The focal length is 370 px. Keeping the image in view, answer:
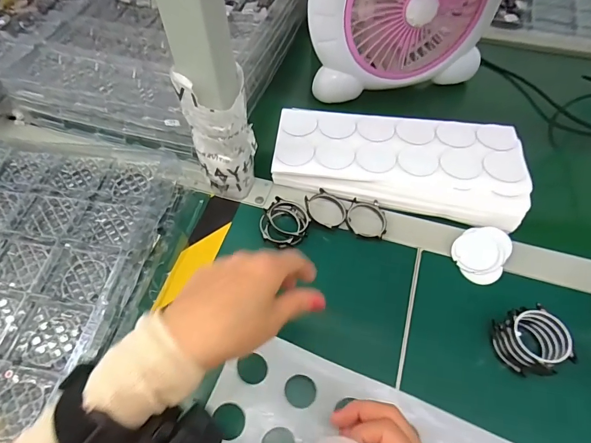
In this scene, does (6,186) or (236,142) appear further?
(6,186)

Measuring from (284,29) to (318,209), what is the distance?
12.12 inches

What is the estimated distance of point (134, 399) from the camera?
19.3 centimetres

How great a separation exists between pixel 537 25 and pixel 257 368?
2.391ft

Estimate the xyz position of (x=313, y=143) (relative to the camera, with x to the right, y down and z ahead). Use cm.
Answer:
(2.1, -9.1, 43.8)

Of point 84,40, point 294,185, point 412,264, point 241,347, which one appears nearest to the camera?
point 241,347

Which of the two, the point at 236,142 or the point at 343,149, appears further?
the point at 343,149

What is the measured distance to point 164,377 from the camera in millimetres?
197

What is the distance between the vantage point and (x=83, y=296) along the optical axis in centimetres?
34.6

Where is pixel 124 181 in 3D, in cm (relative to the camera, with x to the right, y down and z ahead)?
(-19.4, -4.6, 42.0)

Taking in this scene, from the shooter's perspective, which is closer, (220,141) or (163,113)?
(220,141)

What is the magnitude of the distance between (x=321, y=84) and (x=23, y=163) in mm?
399

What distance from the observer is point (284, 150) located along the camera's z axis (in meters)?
0.43

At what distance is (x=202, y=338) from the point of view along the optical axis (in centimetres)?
20.9

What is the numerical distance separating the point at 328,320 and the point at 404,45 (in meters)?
0.36

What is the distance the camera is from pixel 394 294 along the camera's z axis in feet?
1.37

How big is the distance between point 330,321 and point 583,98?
509 millimetres

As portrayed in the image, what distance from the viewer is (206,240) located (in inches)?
16.60

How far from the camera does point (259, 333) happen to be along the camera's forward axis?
240 mm

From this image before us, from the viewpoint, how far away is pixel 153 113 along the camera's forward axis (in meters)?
0.44

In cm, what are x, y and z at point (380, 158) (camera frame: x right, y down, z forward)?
(9.5, -7.1, 42.3)

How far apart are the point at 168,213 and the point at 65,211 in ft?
0.36

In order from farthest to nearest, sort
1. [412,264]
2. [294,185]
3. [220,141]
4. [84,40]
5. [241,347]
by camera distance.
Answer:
1. [84,40]
2. [294,185]
3. [412,264]
4. [220,141]
5. [241,347]
